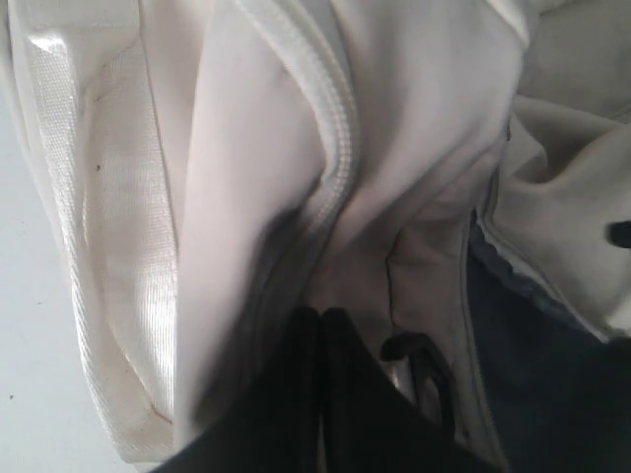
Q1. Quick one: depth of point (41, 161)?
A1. about 16.0 cm

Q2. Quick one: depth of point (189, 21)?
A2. about 16.4 cm

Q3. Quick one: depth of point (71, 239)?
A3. about 15.7 cm

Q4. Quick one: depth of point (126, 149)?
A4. about 16.2 cm

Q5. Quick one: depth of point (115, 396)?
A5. about 16.2 cm

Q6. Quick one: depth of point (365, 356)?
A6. about 9.2 cm

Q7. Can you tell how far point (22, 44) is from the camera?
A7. about 15.4 cm

